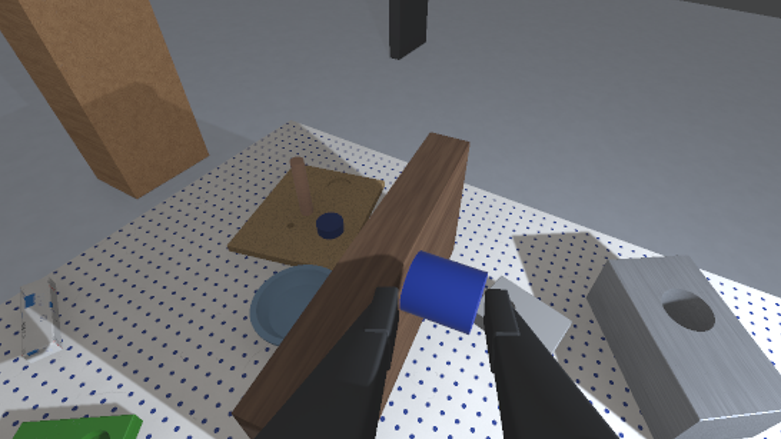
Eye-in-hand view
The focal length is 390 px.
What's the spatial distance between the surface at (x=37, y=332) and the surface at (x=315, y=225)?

20.0 cm

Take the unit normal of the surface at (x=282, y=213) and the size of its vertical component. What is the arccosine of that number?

0 degrees

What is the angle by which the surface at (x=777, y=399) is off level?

0 degrees

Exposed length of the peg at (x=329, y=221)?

1.0 cm

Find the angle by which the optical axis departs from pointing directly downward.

45 degrees

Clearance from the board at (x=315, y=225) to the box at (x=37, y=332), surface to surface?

11.9 cm

